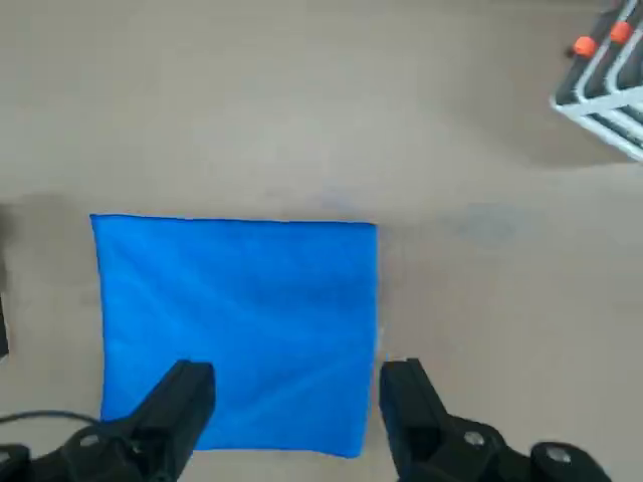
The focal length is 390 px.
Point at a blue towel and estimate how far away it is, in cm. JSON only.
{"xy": [268, 300], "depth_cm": 54.0}
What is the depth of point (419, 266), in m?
0.543
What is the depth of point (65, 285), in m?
0.535
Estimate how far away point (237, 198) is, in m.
0.520
